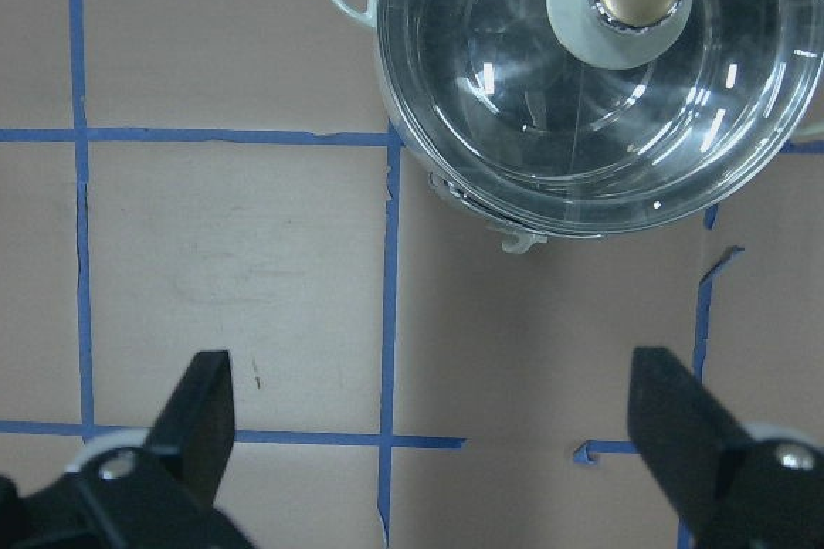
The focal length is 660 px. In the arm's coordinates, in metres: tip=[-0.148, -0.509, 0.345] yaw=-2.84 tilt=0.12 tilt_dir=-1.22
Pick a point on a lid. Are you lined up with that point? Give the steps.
Lid: at (602, 34)
Going straight down, the gripper lands at: (411, 219)
Gap right in the image ~ 0.088 m
Gap up in the image ~ 0.104 m
Image right, in the arm's axes = (cos(yaw), sin(yaw)) = (cos(-2.84), sin(-2.84)) = (-0.955, -0.297)
Image up, in the arm's axes = (-sin(yaw), cos(yaw)) = (0.297, -0.955)
Move = gap right * image right + gap up * image up = 0.088 * (-0.955, -0.297) + 0.104 * (0.297, -0.955) = (-0.053, -0.125) m
New position = tip + move = (-0.148, -0.509) + (-0.053, -0.125) = (-0.201, -0.634) m
Distance to move = sqrt((-0.053)**2 + (-0.125)**2) = 0.136 m
Lined up (within 0.02 m)? 0.136 >= 0.02, so no
